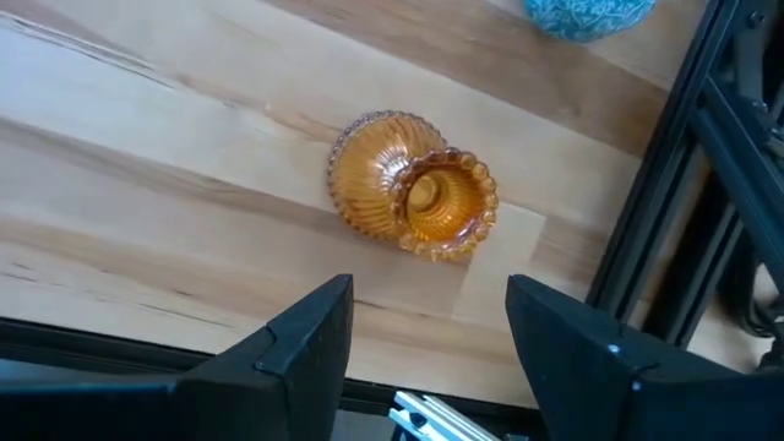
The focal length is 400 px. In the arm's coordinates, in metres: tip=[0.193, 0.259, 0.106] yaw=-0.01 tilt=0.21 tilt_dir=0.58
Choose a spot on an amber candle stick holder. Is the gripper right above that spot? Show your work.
Amber candle stick holder: pixel (412, 188)
Spot straight below the gripper: (412, 254)
Gap right in the image ~ 0.000 m
Gap up in the image ~ 0.023 m
Image right, in the arm's axes = (cos(yaw), sin(yaw)) = (cos(-0.01), sin(-0.01)) = (1.000, -0.010)
Image up, in the arm's axes = (-sin(yaw), cos(yaw)) = (0.010, 1.000)
Move = gap right * image right + gap up * image up = 0.000 * (1.000, -0.010) + 0.023 * (0.010, 1.000) = (0.000, 0.023) m
Target = tip + move = (0.193, 0.259) + (0.000, 0.023) = (0.193, 0.282) m
Distance to move = sqrt(0.000**2 + 0.023**2) = 0.023 m
Lined up (within 0.02 m)? 0.023 >= 0.02, so no
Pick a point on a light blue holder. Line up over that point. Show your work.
Light blue holder: pixel (578, 20)
Spot straight below the gripper: (412, 254)
Gap right in the image ~ 0.090 m
Gap up in the image ~ 0.092 m
Image right, in the arm's axes = (cos(yaw), sin(yaw)) = (cos(-0.01), sin(-0.01)) = (1.000, -0.010)
Image up, in the arm's axes = (-sin(yaw), cos(yaw)) = (0.010, 1.000)
Move = gap right * image right + gap up * image up = 0.090 * (1.000, -0.010) + 0.092 * (0.010, 1.000) = (0.091, 0.091) m
Target = tip + move = (0.193, 0.259) + (0.091, 0.091) = (0.284, 0.350) m
Distance to move = sqrt(0.091**2 + 0.091**2) = 0.129 m
Lined up before moving (within 0.02 m)? 0.129 >= 0.02, so no
